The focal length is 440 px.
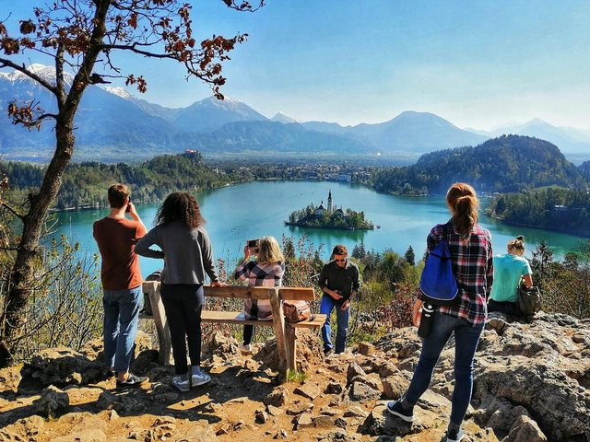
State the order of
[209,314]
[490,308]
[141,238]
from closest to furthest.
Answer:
[141,238] → [209,314] → [490,308]

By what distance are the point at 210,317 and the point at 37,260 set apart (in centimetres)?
270

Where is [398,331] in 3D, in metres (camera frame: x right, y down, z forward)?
(1.42, 1.50, 6.04)

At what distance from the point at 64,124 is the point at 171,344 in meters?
2.03

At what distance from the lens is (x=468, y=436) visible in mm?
2647

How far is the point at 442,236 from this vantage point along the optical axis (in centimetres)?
260

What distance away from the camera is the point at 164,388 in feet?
11.6

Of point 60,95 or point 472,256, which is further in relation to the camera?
point 60,95

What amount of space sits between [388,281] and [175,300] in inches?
1432

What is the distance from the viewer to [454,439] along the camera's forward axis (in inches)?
101

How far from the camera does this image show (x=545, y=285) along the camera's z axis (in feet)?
60.3

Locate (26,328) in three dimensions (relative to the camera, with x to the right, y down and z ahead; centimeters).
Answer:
(-259, 104, 430)

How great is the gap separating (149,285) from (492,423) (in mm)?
2847

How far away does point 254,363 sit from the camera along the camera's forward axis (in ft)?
13.9

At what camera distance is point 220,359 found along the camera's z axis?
4338 mm

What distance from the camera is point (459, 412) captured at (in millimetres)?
2593

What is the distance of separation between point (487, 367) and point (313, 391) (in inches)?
55.9

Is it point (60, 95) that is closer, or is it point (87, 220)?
point (60, 95)

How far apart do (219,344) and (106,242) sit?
5.93 ft

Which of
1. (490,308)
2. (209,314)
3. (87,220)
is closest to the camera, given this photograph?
(209,314)

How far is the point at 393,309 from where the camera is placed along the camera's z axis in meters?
12.2

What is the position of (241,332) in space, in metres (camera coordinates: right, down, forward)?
(-1.11, 2.31, 9.13)

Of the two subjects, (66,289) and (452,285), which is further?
(66,289)
